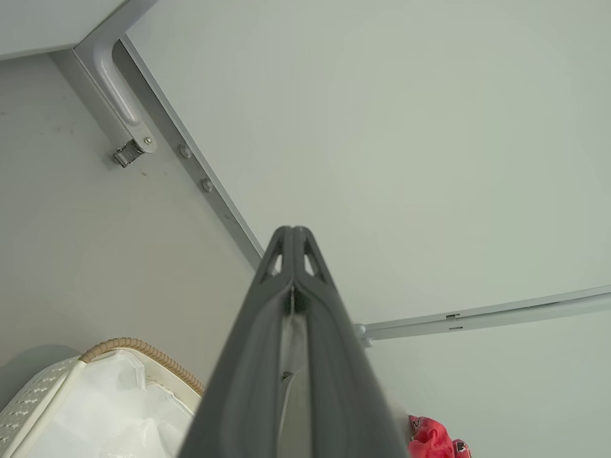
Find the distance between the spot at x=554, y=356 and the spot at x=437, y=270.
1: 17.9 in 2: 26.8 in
1: 17.9 in
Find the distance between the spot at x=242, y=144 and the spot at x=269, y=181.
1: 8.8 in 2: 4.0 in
2: 4.0 in
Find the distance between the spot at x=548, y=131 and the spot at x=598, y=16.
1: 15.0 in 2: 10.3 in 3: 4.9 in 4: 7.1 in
4: 7.1 in
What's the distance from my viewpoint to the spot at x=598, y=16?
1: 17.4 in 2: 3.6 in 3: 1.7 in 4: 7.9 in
1: 17.4 in
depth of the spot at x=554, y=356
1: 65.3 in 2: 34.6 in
2: 34.6 in
